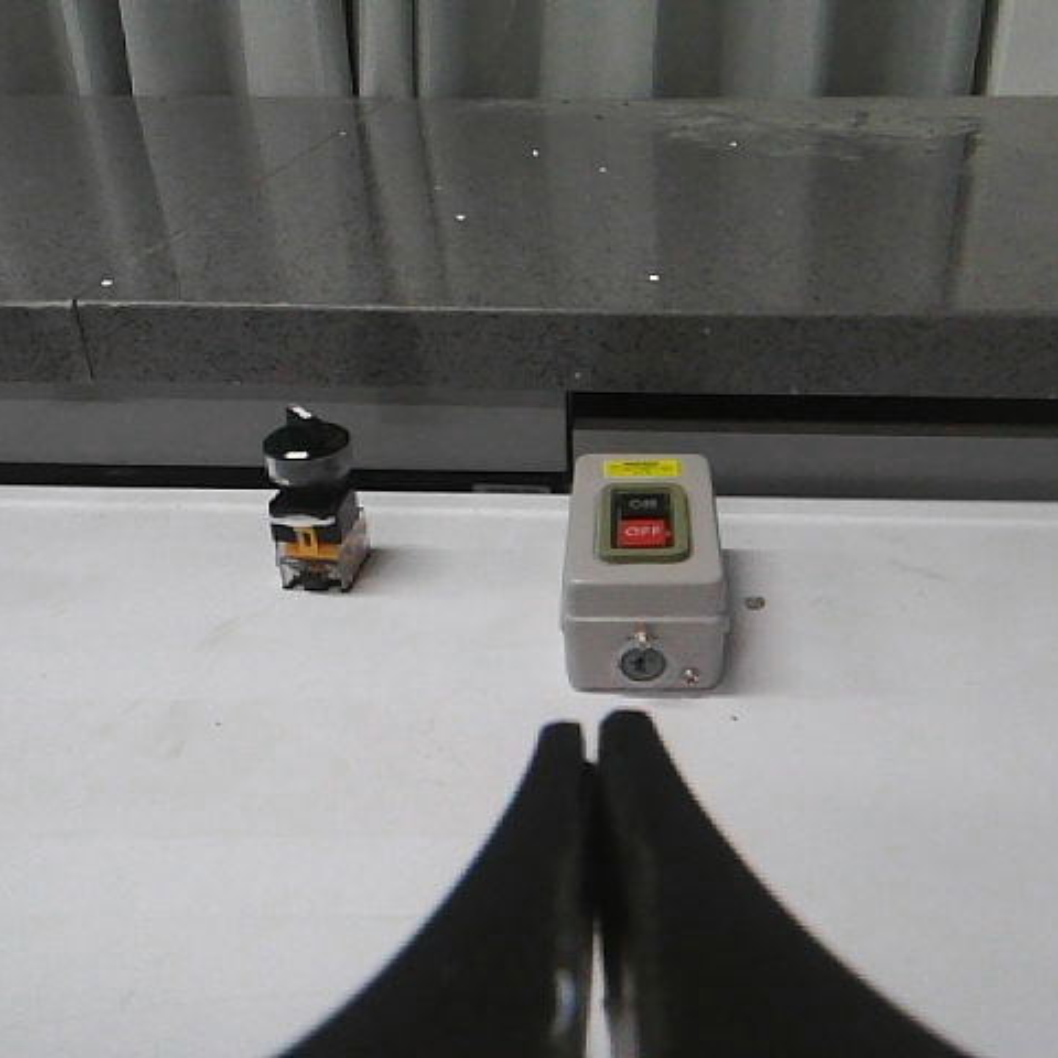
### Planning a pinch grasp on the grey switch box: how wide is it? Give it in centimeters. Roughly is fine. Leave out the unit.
6

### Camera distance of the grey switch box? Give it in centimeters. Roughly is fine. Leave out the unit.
38

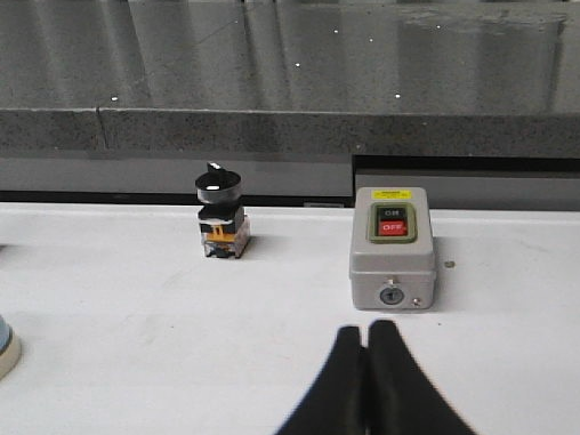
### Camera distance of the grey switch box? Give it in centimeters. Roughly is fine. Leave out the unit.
38

